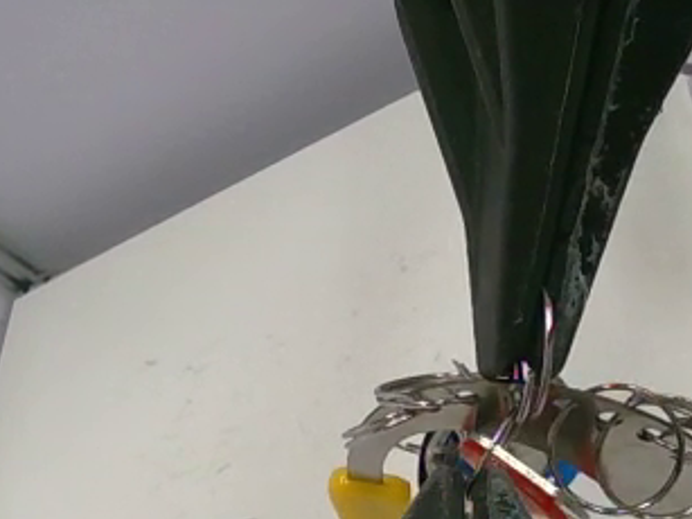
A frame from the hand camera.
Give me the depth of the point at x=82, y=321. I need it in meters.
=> The point at x=82, y=321 sits about 0.841 m away.
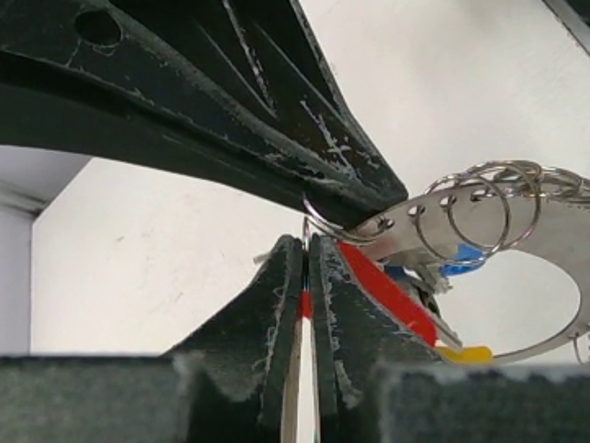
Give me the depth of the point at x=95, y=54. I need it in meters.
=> The point at x=95, y=54 sits about 0.132 m away.
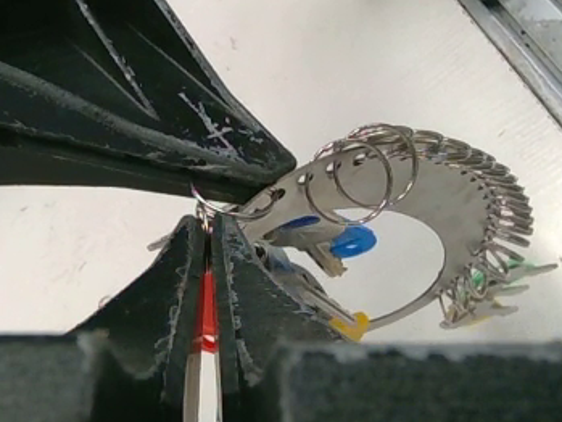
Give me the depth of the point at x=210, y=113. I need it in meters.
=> The point at x=210, y=113 sits about 0.162 m away.
